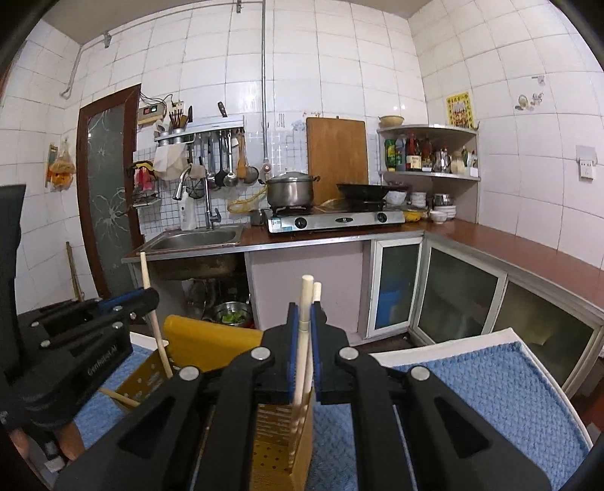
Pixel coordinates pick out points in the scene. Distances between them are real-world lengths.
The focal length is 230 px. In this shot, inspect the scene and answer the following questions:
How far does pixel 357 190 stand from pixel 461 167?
756 mm

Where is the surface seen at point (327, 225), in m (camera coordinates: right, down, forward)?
(0.115, -0.106, 1.068)

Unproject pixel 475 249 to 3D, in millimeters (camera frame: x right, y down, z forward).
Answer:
(716, 5, 769)

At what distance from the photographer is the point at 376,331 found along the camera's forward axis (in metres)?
1.25

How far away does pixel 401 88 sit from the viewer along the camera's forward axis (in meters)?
1.43

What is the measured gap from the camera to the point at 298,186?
1.11 metres

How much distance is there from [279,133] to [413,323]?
1459mm

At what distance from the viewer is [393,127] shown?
4.414 ft

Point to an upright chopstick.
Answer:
(304, 298)

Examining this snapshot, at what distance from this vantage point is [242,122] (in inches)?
49.43

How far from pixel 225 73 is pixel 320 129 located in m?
0.78

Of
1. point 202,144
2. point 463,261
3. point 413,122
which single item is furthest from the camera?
point 413,122

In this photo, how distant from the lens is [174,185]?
4.340 feet

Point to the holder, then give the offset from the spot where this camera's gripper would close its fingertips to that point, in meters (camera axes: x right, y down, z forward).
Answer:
[207,343], offset (-0.074, 0.037, 0.028)

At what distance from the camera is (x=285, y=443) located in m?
0.18

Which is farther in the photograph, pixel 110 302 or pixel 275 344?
pixel 110 302

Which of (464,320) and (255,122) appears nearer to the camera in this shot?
(464,320)

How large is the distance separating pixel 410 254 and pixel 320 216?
0.53 metres

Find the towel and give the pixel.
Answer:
(472, 385)

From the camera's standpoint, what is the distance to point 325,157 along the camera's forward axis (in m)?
1.46
